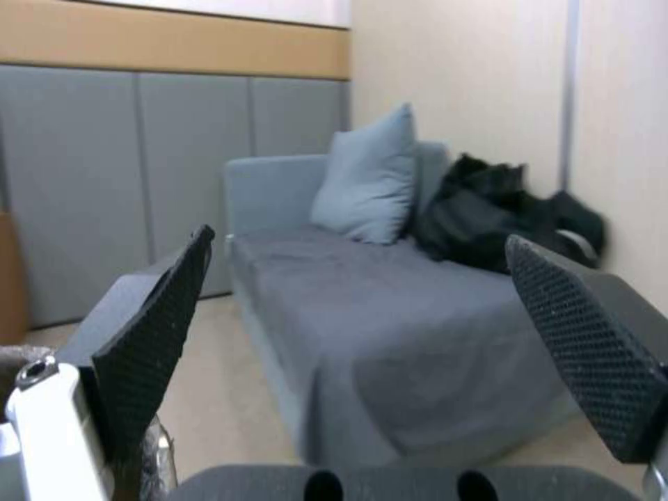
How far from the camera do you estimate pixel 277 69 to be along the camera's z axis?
183.6 cm

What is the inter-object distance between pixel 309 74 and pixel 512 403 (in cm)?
166.7

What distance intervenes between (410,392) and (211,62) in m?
1.64

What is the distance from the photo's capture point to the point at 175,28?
1627 millimetres

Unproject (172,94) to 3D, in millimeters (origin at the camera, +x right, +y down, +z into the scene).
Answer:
(-799, -568, 1649)

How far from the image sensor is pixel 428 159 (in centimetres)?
119.9

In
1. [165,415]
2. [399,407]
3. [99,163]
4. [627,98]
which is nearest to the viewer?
[399,407]

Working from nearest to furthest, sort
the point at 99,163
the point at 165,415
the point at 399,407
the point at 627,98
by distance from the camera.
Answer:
the point at 399,407, the point at 627,98, the point at 165,415, the point at 99,163

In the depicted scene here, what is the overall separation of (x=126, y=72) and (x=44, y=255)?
723 millimetres

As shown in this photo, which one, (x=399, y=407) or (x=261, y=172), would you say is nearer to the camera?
(x=399, y=407)

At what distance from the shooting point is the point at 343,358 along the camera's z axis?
487 mm

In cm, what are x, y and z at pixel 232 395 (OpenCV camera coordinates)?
(-29.1, 30.6, 95.4)

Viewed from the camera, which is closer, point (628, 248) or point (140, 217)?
point (628, 248)

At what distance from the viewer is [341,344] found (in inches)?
19.48

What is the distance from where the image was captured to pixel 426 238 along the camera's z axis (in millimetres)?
950

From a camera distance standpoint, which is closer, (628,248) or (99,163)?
(628,248)

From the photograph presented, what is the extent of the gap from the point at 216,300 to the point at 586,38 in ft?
5.27

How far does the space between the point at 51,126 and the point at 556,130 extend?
190.4cm

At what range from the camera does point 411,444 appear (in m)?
0.53

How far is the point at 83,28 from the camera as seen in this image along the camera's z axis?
1488 millimetres

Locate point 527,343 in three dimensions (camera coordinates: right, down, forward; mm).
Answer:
(352, 130, 629)

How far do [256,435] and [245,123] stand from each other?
1.33 metres

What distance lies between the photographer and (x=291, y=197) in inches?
67.14
